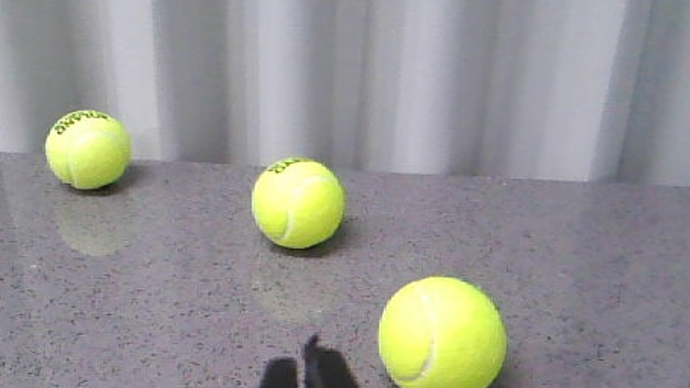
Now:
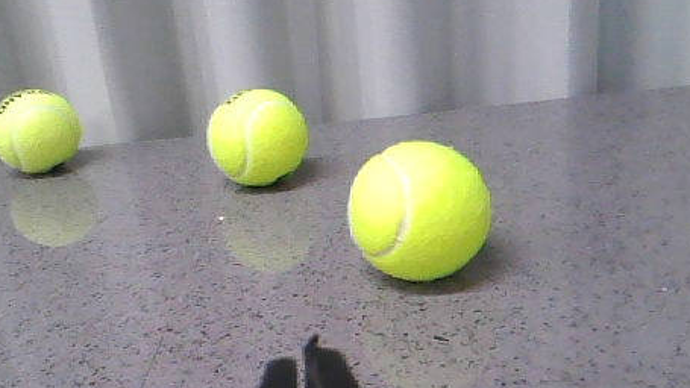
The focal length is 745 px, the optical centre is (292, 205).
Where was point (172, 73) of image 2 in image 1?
[218, 99]
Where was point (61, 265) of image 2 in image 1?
[112, 317]
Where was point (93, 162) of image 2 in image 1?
[137, 183]
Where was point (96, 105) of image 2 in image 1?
[144, 122]
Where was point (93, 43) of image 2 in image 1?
[150, 67]
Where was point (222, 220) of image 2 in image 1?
[258, 285]
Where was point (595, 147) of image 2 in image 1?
[605, 255]
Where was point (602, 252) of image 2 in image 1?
out of view
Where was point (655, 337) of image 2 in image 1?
out of view
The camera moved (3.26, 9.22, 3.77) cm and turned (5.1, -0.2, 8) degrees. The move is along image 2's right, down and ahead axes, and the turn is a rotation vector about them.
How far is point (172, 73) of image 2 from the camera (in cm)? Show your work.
In image 1: (218, 99)
Lens distortion: small
Corrected for the turn = (218, 99) rotated by (-5.1, 0.2, -8) degrees = (212, 177)
Disparity in y = 177 - 73 = 104 px
Pixels from centre = 177 - 205 = -28 px
Depth = (focal length × move down - pixels from centre × move ahead) / disparity = (745 × 9.22 - (-28) × 3.77) / 104 = (6868.9 - (-105.56)) / 104 = 6974.46 / 104 = 67.1 cm
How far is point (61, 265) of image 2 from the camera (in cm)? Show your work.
In image 1: (112, 317)
Lens distortion: small
Corrected for the turn = (112, 317) rotated by (-5.1, 0.2, -8) degrees = (134, 410)
Disparity in y = 410 - 265 = 145 px
Pixels from centre = 410 - 205 = 205 px
Depth = (focal length × move down - pixels from centre × move ahead) / disparity = (745 × 9.22 - 205 × 3.77) / 145 = (6868.9 - 772.85) / 145 = 6096.05 / 145 = 42.0 cm
